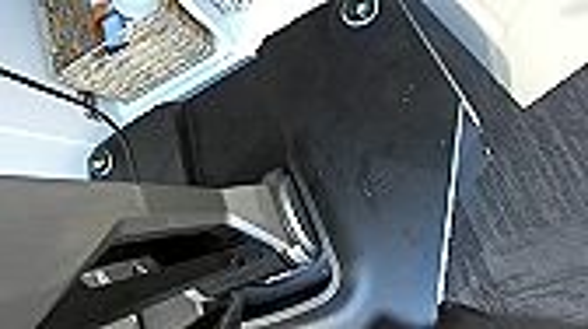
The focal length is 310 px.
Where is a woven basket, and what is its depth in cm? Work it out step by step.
Pixel: (169, 40)
Opposite edges: (50, 50), (211, 50)
Size in pixels = 211 - 50 = 161 px
True size ≈ 36.4 cm
Distance = focal length × true size / size in pixels = 310 × 36.4 / 161 = 70.1 cm
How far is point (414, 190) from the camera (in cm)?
38.4
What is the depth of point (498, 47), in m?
0.51
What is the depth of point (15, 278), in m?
0.12
